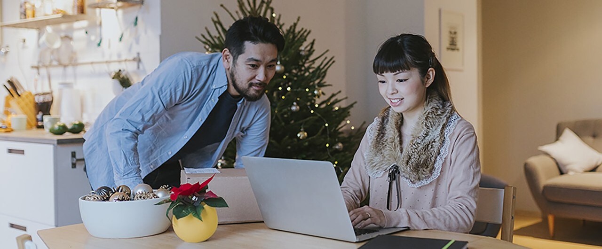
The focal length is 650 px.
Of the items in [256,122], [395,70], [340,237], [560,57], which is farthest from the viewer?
[560,57]

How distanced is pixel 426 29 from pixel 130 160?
2736 millimetres

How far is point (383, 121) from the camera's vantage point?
1964 millimetres

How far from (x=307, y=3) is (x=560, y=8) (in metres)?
2.70

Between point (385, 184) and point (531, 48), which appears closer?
point (385, 184)

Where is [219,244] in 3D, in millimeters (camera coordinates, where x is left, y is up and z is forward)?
(179, -263, 1420)

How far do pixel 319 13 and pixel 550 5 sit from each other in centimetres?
257

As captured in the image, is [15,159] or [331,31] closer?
[15,159]

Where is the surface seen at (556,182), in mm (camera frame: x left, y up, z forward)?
(-1887, -432, 4766)

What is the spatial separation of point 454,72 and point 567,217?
4.41 ft

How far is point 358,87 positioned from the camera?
4.49m

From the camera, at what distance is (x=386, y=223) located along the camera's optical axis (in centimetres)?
154

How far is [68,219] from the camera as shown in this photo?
3076 millimetres

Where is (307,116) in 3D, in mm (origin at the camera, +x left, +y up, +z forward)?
(-32, 42, 3281)

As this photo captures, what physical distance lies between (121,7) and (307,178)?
2417 mm

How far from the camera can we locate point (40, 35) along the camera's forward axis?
13.6ft

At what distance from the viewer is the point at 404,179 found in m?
1.84

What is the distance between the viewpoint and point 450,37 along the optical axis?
4.51 m

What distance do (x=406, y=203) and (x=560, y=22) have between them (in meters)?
4.40

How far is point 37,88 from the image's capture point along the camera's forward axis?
13.8 ft

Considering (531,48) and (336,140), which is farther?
(531,48)

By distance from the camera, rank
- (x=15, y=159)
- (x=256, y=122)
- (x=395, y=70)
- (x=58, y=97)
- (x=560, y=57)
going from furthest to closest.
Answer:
(x=560, y=57)
(x=58, y=97)
(x=15, y=159)
(x=256, y=122)
(x=395, y=70)

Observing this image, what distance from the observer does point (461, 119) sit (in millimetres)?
1812
